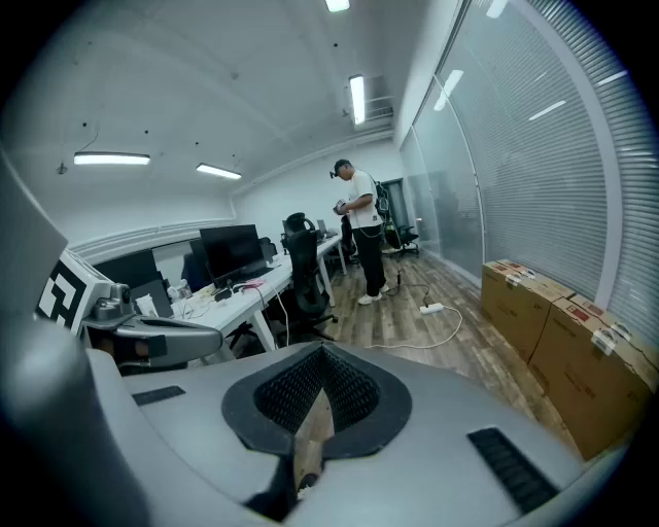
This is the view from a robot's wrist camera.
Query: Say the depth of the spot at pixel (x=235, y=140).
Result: The depth of the spot at pixel (x=235, y=140) is 2.480 meters.
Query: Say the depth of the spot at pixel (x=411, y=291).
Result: The depth of the spot at pixel (x=411, y=291) is 1.788 meters.
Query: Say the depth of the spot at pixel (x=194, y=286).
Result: The depth of the spot at pixel (x=194, y=286) is 1.372 meters.
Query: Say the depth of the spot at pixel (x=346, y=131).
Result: The depth of the spot at pixel (x=346, y=131) is 3.078 meters.
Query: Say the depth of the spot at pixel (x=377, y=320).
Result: The depth of the spot at pixel (x=377, y=320) is 1.482 meters.
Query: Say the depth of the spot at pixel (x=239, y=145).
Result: The depth of the spot at pixel (x=239, y=145) is 2.687 meters.
